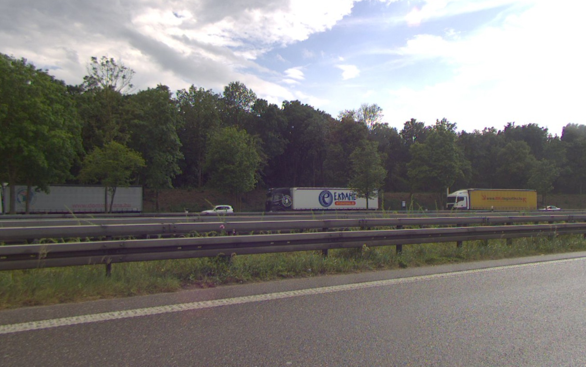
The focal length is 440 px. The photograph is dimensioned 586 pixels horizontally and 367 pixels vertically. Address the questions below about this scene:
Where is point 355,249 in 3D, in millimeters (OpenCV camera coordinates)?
(1292, 1321, 9131)

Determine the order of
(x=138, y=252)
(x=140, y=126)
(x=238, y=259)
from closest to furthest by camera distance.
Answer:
(x=138, y=252) < (x=238, y=259) < (x=140, y=126)

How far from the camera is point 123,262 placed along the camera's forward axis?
24.1 feet

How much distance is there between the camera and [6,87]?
30533mm

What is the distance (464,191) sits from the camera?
2778 inches

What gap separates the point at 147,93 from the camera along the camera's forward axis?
67.9 meters

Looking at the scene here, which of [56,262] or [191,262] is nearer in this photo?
[56,262]

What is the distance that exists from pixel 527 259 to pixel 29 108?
32629 millimetres

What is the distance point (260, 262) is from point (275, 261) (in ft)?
0.92

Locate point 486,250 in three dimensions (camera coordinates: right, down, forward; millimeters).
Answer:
(4535, 1503, 10301)

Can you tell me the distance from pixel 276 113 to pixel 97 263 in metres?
70.7

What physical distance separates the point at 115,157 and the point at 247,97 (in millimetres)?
49439

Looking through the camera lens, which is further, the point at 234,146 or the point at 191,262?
the point at 234,146

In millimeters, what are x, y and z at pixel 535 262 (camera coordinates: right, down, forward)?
(5105, 1591, 9262)

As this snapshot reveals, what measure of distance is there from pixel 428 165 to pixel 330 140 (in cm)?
2151

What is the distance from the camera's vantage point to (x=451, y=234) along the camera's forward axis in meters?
10.1

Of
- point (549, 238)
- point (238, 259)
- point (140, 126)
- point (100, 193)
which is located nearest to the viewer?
point (238, 259)

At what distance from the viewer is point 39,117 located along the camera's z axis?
104ft

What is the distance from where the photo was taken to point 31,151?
30747 mm

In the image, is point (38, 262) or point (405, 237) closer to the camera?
point (38, 262)

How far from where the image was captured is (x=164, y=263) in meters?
7.45

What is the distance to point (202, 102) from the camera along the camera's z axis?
75.7m

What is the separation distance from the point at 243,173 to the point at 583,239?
31.5 m
